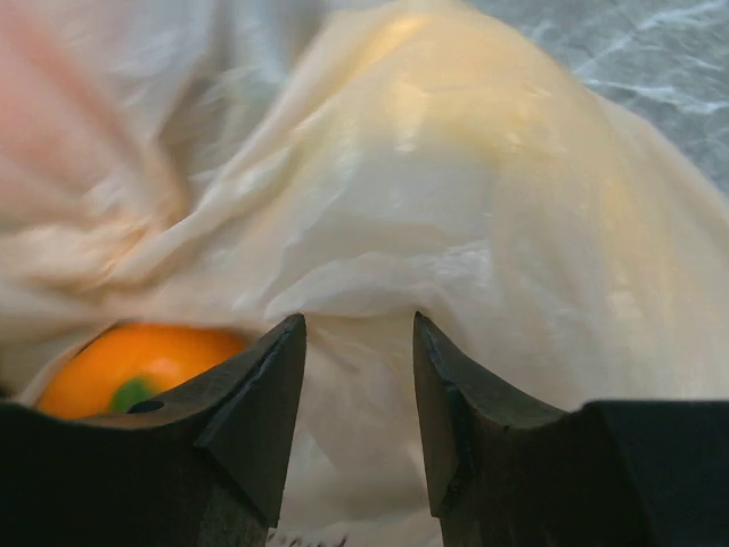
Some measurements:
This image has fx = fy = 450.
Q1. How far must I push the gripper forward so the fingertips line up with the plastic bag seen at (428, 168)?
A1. Approx. 5.6 centimetres.

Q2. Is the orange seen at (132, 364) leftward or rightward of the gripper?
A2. Left.

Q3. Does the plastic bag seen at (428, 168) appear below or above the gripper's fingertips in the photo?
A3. Above.

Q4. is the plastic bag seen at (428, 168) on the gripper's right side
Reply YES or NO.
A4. YES.

